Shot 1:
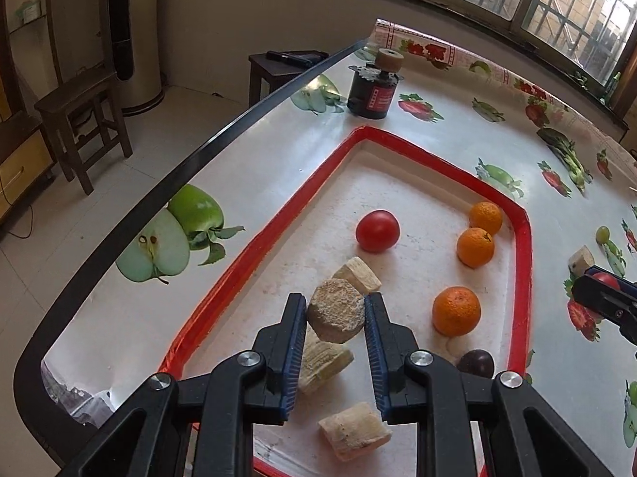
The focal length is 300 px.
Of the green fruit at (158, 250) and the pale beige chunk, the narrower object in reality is the pale beige chunk.
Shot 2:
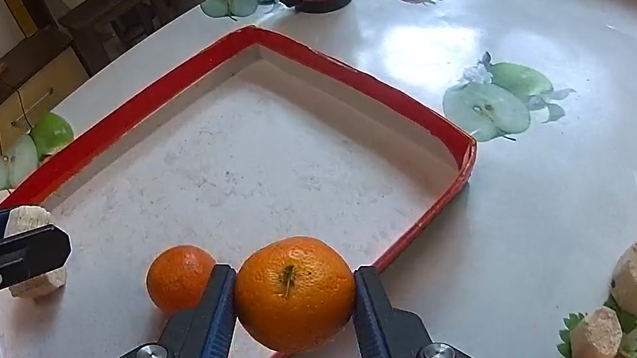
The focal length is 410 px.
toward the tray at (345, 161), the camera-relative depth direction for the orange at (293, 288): farther
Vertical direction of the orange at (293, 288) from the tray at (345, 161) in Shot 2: down
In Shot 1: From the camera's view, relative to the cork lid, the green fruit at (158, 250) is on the left.
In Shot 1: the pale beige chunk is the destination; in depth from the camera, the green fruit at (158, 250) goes closer
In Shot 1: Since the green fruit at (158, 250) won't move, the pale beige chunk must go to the left in the image to meet it.
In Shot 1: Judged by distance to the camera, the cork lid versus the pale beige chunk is farther.
